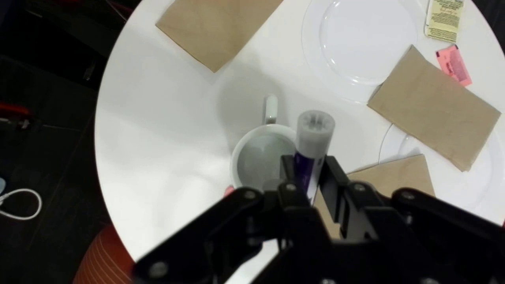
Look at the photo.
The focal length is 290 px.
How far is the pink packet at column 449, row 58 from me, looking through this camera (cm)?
44.5 centimetres
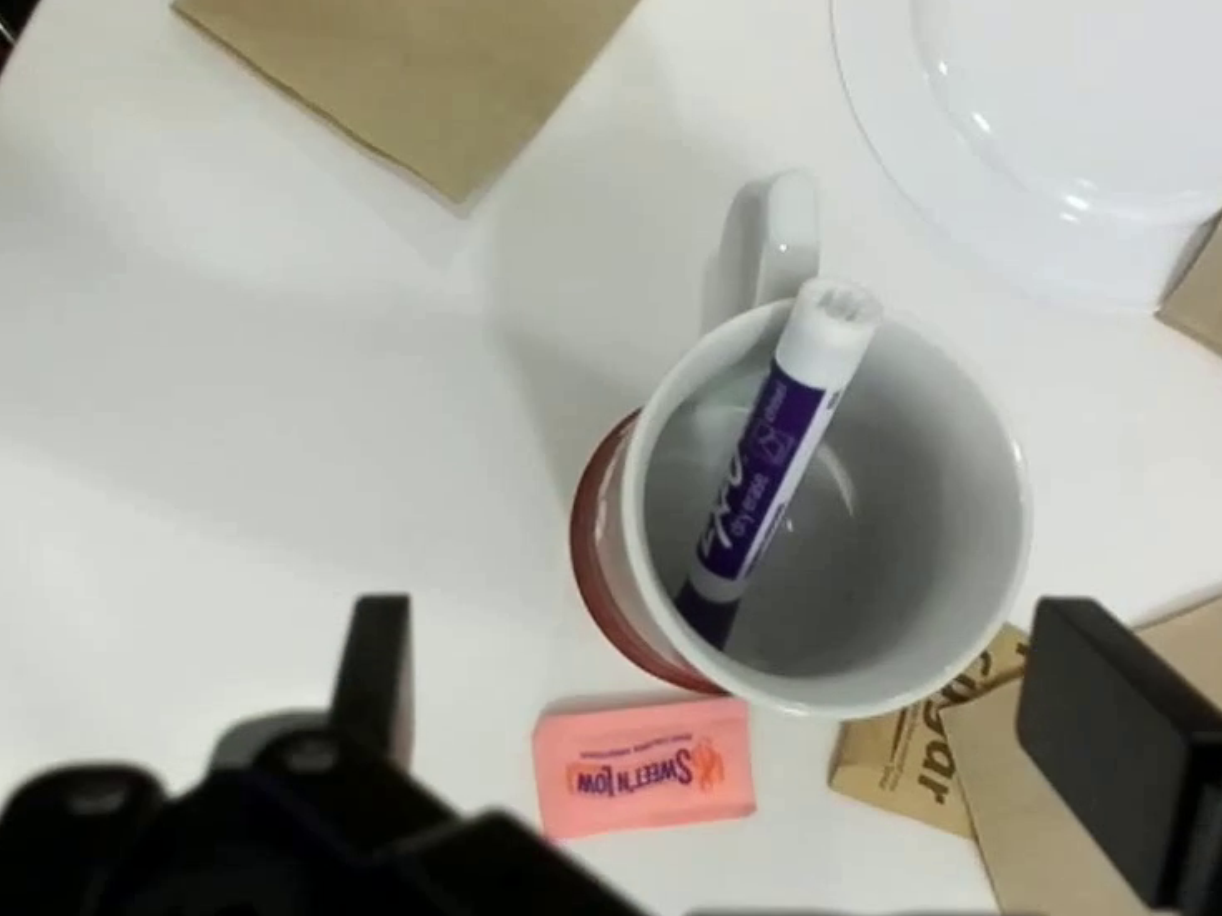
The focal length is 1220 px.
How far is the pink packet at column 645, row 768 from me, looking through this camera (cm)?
34.9 centimetres
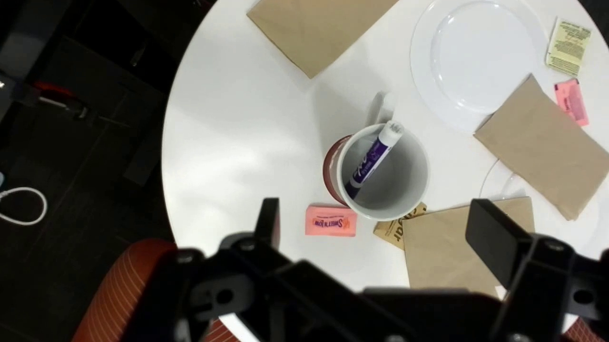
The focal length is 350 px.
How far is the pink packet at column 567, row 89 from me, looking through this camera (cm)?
47.8 centimetres
